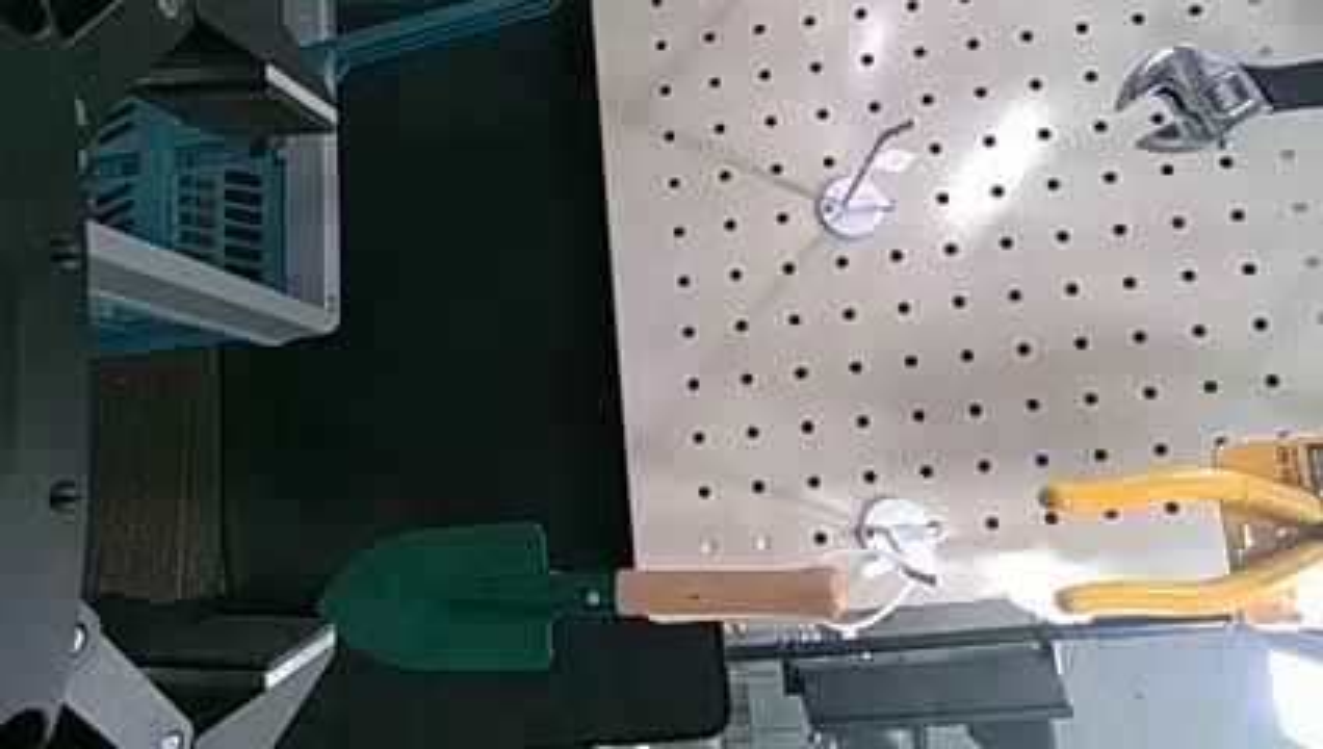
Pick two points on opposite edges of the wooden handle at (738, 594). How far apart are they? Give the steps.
Physical size ≈ 8.7 cm
Edges: (619, 594), (844, 594)
Apparent size = 844 - 619 = 225 px
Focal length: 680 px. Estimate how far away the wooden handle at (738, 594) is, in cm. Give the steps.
Distance from the camera = focal length * physical size / apparent size = 680 * 8.7 / 225 = 26.3 cm
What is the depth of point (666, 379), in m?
0.37
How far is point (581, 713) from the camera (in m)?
0.39
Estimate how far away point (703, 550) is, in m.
0.35
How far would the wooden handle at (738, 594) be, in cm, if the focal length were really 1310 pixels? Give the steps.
Distance from the camera = focal length * physical size / apparent size = 1310 * 8.7 / 225 = 50.7 cm
